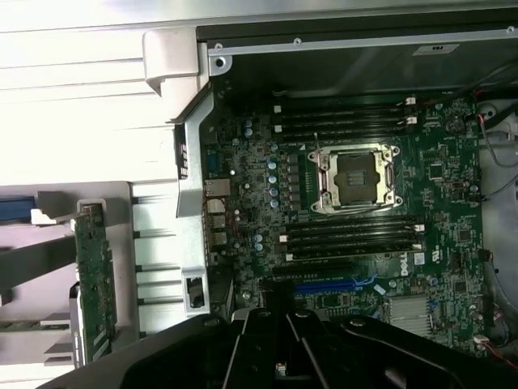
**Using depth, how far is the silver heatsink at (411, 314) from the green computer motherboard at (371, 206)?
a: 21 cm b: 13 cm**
b

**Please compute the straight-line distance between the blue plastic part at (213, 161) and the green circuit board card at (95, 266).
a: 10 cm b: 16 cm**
b

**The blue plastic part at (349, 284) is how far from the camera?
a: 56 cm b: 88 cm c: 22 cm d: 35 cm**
d

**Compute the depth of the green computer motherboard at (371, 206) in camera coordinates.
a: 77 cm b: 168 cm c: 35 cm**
c

